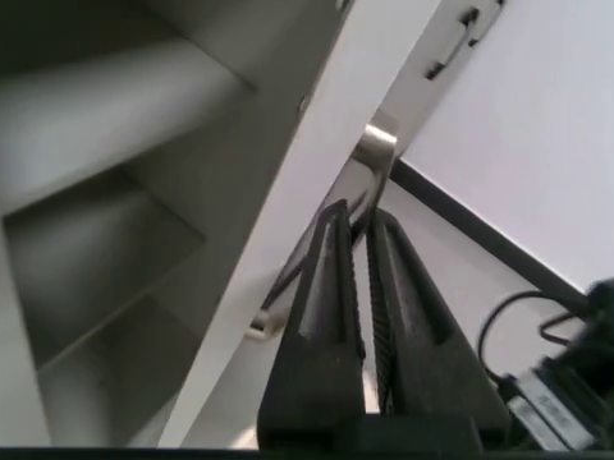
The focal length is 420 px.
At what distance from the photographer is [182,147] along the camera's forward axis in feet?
1.335

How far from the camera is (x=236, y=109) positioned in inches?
13.27

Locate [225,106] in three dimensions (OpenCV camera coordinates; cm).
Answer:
(-6.5, -9.8, 33.3)

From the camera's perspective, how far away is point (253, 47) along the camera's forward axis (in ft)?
0.980

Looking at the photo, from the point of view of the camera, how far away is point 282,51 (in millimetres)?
292

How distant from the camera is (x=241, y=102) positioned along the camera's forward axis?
1.083ft

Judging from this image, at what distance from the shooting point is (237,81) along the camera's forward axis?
0.330m

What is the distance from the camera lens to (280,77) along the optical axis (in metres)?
0.304

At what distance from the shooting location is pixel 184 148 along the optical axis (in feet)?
1.326

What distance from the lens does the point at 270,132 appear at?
335 mm
